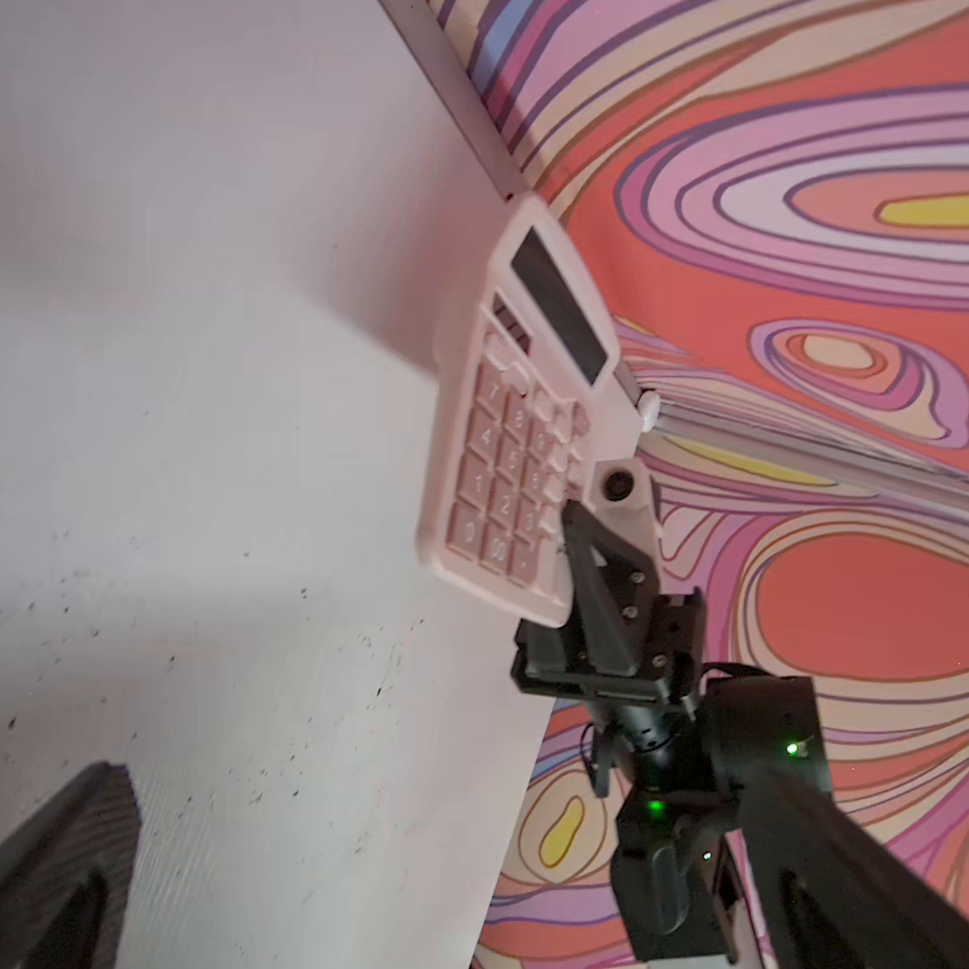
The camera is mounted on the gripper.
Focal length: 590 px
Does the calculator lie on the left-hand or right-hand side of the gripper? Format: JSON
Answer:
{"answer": "right"}
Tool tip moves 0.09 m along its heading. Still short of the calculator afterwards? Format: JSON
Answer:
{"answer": true}
